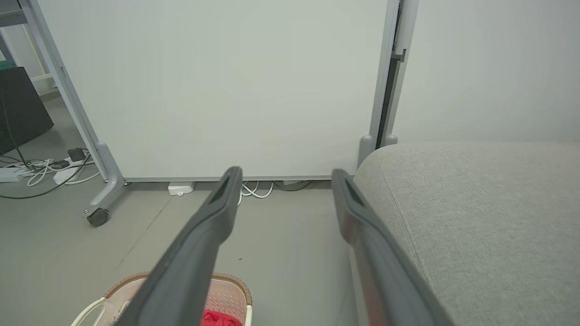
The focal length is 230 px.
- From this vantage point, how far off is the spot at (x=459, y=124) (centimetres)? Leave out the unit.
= 70.9
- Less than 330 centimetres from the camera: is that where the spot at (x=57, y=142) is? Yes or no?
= Yes.
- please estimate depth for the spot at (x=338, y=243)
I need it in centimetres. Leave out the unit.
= 67.8
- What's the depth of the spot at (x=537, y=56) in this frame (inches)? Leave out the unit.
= 22.9
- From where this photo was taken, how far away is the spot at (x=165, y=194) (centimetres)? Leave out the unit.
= 91.1
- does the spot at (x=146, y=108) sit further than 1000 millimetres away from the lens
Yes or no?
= No.
